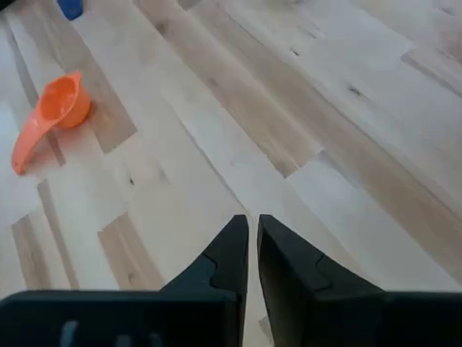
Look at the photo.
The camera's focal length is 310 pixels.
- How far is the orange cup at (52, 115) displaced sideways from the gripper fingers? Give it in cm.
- Left: 20.8 cm.
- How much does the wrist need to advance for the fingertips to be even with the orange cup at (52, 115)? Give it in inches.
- ~10.3 in.
